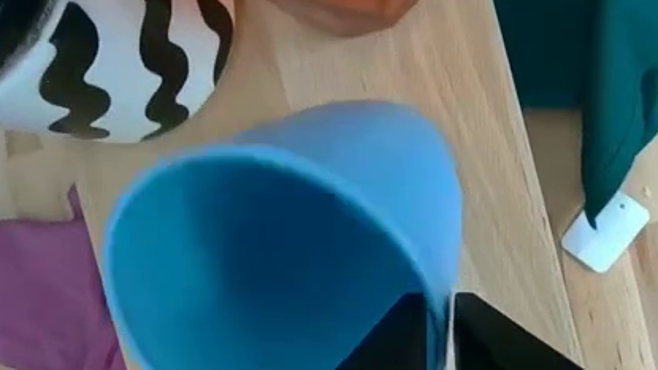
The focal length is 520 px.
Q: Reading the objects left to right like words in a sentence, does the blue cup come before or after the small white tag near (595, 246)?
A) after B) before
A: B)
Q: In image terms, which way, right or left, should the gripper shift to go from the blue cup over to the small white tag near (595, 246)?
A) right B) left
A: A)
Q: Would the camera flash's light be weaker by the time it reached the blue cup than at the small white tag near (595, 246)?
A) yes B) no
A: B)
